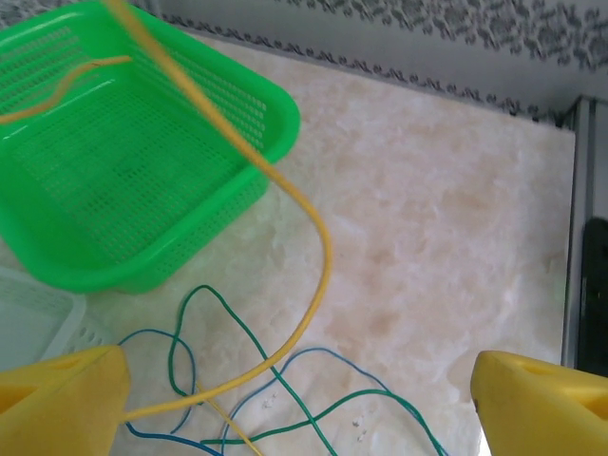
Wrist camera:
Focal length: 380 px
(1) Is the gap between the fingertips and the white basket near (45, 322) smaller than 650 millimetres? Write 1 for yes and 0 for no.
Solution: 1
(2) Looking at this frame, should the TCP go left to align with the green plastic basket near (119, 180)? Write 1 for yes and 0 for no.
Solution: 1
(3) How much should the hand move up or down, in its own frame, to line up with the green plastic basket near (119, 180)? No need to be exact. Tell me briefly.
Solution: Go 63 millimetres down.
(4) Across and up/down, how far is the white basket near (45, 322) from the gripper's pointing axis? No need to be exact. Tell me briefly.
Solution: Move 233 millimetres left and 151 millimetres down.
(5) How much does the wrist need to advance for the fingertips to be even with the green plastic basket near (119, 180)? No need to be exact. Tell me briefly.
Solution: Around 336 millimetres to go.
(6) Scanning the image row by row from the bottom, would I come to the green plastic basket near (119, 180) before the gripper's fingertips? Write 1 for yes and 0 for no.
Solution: 0.
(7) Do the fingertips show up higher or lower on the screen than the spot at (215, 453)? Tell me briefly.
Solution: In the camera image, the fingertips appear higher than the spot at (215, 453).
